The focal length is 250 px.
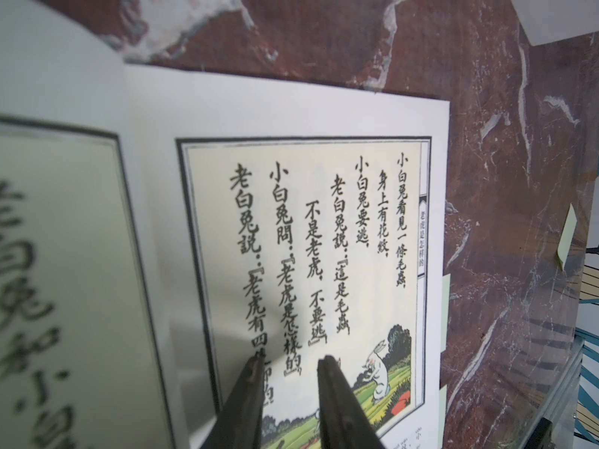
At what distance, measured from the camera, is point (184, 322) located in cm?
8.0

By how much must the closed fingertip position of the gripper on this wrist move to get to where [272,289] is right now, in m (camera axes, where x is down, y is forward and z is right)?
(-0.027, 0.002, -0.007)

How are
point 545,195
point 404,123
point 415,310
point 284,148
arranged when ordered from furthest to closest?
point 545,195
point 415,310
point 404,123
point 284,148

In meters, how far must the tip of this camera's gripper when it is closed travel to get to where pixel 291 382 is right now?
0.02

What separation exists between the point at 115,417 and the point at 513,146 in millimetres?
290

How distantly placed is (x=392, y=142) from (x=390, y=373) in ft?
0.40

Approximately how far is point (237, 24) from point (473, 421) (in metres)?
0.33

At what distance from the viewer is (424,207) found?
0.485 ft

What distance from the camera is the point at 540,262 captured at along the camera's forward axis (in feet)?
0.96

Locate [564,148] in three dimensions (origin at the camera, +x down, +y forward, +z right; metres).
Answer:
(-0.079, 0.293, 0.295)

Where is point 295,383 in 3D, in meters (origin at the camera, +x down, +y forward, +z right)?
(0.065, 0.109, -0.002)

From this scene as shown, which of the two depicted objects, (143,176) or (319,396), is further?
(319,396)

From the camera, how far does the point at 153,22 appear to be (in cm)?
6.8

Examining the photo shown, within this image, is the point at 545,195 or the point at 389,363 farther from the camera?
the point at 545,195

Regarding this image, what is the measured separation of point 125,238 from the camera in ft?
0.20

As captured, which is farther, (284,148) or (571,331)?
(571,331)

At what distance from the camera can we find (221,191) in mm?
82

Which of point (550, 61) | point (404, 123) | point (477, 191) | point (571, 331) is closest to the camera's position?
point (404, 123)

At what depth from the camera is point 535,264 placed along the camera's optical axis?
0.932 feet

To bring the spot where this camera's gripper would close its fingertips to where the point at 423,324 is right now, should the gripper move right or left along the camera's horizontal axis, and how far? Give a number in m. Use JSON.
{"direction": "right", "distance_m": 0.083}

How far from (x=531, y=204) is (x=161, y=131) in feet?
1.06

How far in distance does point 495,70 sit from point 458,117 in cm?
5.7

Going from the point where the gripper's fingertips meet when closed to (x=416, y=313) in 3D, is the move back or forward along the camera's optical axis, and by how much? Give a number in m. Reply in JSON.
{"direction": "forward", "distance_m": 0.062}

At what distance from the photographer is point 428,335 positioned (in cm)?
16.9

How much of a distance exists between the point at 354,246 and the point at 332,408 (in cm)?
6.4

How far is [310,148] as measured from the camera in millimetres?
99

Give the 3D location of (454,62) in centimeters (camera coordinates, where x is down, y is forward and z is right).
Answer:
(-9.0, 15.1, 9.1)
